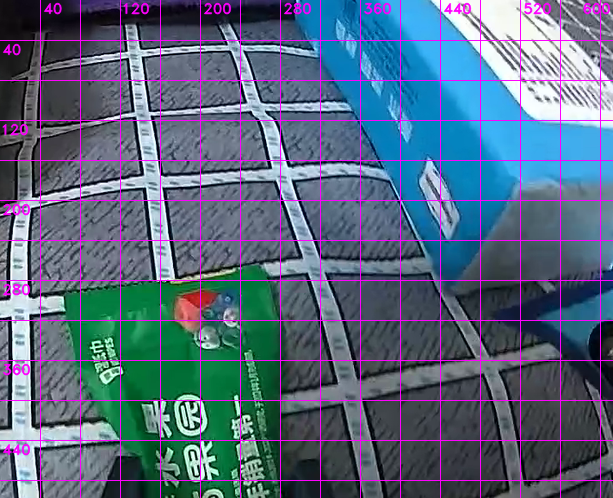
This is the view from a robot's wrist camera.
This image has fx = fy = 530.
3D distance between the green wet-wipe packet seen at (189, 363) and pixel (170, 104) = 11 centimetres
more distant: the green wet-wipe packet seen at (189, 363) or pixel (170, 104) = pixel (170, 104)
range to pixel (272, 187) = 17 centimetres
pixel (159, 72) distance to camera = 20 centimetres
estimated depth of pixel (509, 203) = 12 centimetres
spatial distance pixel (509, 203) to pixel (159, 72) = 14 centimetres
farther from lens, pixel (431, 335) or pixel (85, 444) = pixel (431, 335)
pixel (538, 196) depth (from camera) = 12 centimetres
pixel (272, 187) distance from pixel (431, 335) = 7 centimetres
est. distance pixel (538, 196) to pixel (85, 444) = 13 centimetres
